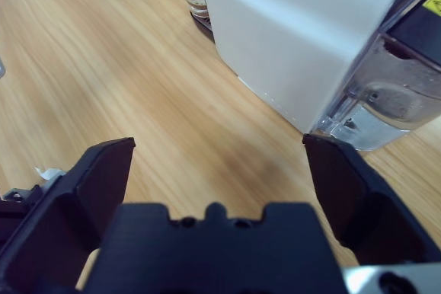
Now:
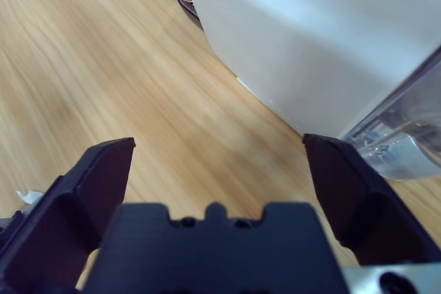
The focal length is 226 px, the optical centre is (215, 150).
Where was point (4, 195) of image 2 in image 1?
[20, 174]
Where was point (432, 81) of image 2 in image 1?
[372, 59]
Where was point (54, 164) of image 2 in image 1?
[73, 144]
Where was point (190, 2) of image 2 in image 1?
[205, 18]
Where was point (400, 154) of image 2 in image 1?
[364, 124]
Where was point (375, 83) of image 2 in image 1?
[341, 64]
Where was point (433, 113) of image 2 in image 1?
[375, 82]
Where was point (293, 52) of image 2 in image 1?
[289, 48]
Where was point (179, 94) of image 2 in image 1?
[190, 89]
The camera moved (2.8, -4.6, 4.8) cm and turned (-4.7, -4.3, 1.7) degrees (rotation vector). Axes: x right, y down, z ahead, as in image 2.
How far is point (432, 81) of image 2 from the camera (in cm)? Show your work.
In image 1: (372, 59)
Lens distortion: too large to triangulate
Estimated depth ≈ 7.9 cm
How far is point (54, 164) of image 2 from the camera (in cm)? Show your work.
In image 1: (73, 144)
Lens distortion: small
Without the rotation = (73, 144) rotated by (4.7, 4.3, -1.7) degrees = (95, 130)
Parallax in x = 95 - 54 = 41 px
Pixels from centre = 95 - 215 = -120 px
Depth = (focal length × move right - pixels from centre × move ahead) / parallax = (226 × 2.8 - (-120) × 4.8) / 41 = (632.8 - (-576)) / 41 = 1208.8 / 41 = 29.5 cm
